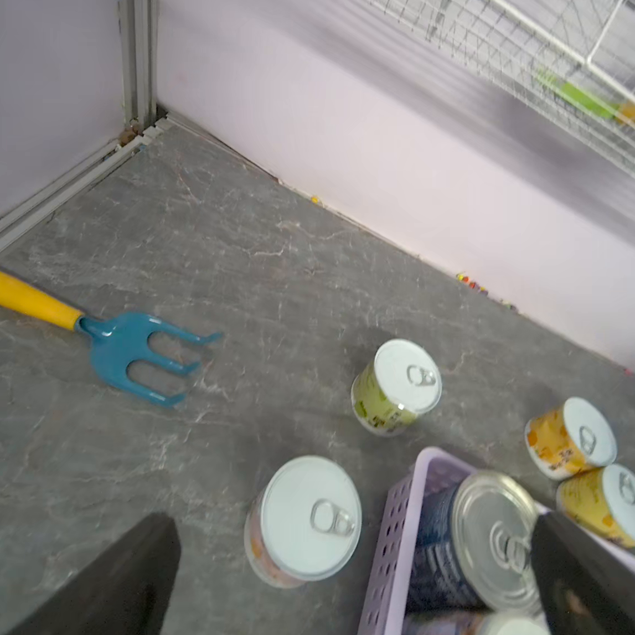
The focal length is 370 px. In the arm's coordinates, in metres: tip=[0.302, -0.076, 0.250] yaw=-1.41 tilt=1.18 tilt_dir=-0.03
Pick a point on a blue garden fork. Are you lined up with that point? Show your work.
Blue garden fork: pixel (120, 335)
Where the gripper would land if it went straight down: (214, 600)
Error right in the image: about -0.122 m
Error up in the image: about 0.182 m
Image right, in the arm's axes = (cos(yaw), sin(yaw)) = (cos(-1.41), sin(-1.41)) = (0.160, -0.987)
Image up, in the arm's axes = (-sin(yaw), cos(yaw)) = (0.987, 0.160)
Move = error right * image right + error up * image up = -0.122 * (0.160, -0.987) + 0.182 * (0.987, 0.160) = (0.160, 0.150) m
Goal = tip + move = (0.302, -0.076) + (0.160, 0.150) = (0.462, 0.074) m
Distance to move = sqrt(0.160^2 + 0.150^2) = 0.219 m
Lined up (within 0.02 m)? 0.219 >= 0.02, so no
